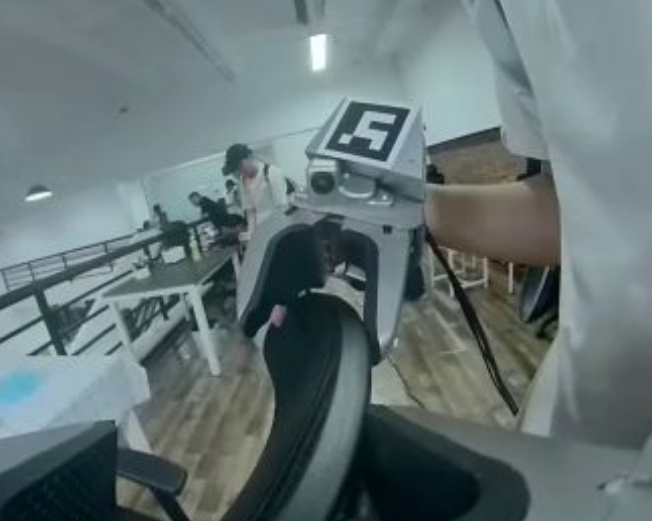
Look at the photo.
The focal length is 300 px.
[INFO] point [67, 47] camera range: 233.3 cm
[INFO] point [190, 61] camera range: 395.4 cm
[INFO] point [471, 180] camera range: 398.2 cm
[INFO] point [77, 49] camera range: 247.2 cm
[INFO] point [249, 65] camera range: 471.5 cm
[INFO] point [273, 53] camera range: 448.4 cm
